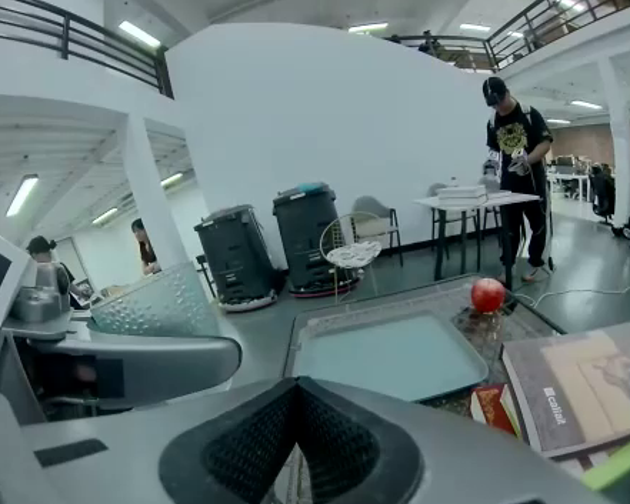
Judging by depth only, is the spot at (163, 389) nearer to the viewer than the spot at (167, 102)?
yep
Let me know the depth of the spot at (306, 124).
about 2.38 m
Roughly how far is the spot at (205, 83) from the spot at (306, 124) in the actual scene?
about 1.49 m
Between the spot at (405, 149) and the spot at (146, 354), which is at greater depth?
the spot at (405, 149)
